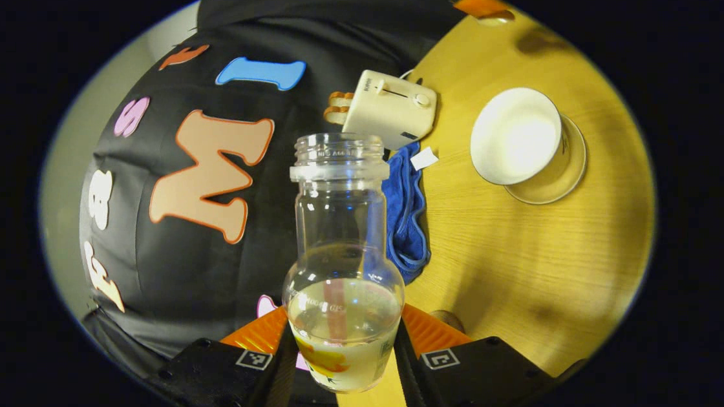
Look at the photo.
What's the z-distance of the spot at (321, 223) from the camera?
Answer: Along the camera's viewing axis, the spot at (321, 223) is 8.5 centimeters out.
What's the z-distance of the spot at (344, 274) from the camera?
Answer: Along the camera's viewing axis, the spot at (344, 274) is 8.5 centimeters out.
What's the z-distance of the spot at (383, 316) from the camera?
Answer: Along the camera's viewing axis, the spot at (383, 316) is 8.3 centimeters out.
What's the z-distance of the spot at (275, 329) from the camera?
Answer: Along the camera's viewing axis, the spot at (275, 329) is 8.8 centimeters out.
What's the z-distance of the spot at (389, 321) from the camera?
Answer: Along the camera's viewing axis, the spot at (389, 321) is 8.4 centimeters out.
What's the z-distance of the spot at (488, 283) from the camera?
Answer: Along the camera's viewing axis, the spot at (488, 283) is 18.0 centimeters out.
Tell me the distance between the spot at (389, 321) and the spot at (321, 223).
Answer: The real-world distance between the spot at (389, 321) and the spot at (321, 223) is approximately 6.3 centimeters.
